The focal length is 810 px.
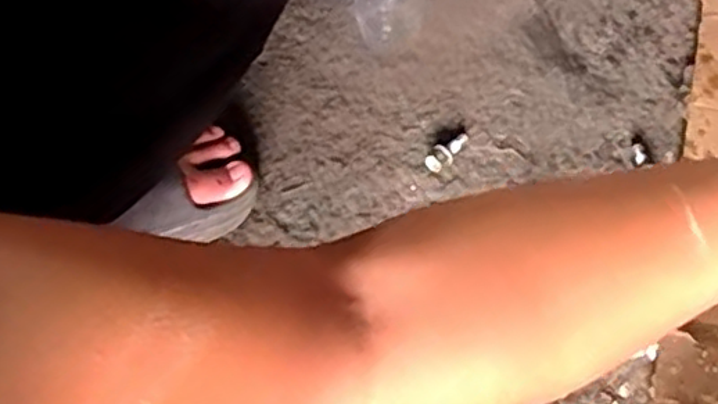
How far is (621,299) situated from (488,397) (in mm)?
66

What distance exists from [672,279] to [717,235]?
29 millimetres

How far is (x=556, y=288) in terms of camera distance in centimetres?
30.8

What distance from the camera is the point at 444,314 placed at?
30.4 cm

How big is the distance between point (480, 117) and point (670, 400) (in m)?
0.31

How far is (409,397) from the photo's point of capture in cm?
28.9

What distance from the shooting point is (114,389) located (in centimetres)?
21.4

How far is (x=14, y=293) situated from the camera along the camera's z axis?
0.666 ft

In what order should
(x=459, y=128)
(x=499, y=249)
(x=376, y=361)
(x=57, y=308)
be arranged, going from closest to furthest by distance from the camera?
1. (x=57, y=308)
2. (x=376, y=361)
3. (x=499, y=249)
4. (x=459, y=128)

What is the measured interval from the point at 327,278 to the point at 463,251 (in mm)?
56

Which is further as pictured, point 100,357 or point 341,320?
point 341,320

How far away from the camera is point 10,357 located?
7.60 inches

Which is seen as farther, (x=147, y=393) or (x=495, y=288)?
(x=495, y=288)

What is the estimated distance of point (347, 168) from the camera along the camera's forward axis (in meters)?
0.74

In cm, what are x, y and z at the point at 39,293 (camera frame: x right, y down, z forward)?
(-7.7, 2.2, 20.7)

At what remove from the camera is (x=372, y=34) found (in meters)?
0.81

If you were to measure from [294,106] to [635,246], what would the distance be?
19.79 inches

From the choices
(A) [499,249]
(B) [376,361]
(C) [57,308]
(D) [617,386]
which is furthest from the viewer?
(D) [617,386]

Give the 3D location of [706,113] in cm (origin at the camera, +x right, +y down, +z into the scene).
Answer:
(33.1, -8.4, 73.5)

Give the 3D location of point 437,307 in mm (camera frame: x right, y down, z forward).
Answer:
(30, 40, 306)

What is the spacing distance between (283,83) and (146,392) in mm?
600

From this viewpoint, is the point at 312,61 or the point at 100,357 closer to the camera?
the point at 100,357

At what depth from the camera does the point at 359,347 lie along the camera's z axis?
29.0cm
